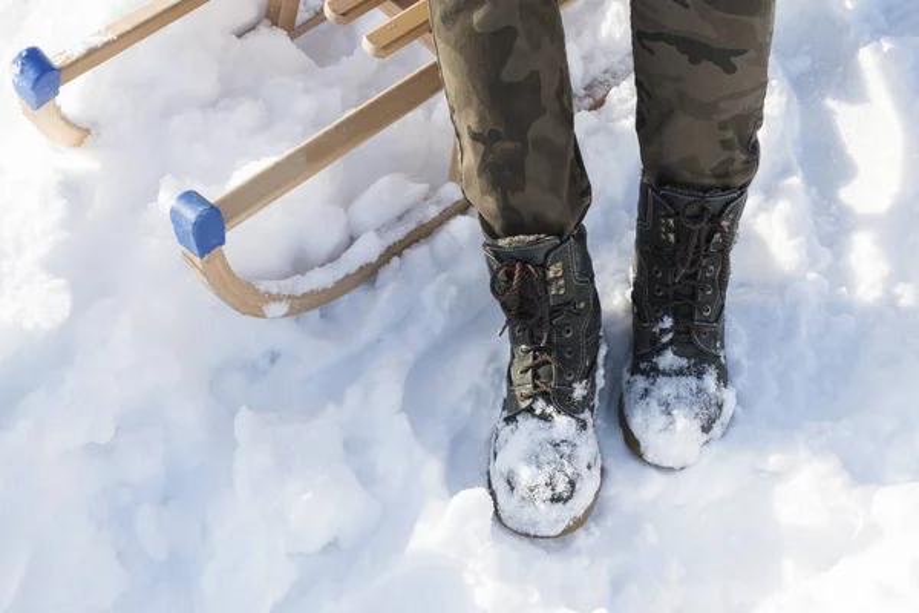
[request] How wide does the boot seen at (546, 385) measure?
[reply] 0.09 metres
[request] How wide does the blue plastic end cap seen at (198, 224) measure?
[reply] 0.05 metres
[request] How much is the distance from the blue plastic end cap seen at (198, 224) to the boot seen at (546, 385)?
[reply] 0.36 metres
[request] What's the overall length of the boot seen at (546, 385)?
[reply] 0.28 metres
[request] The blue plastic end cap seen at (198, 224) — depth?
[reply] 1.27 metres
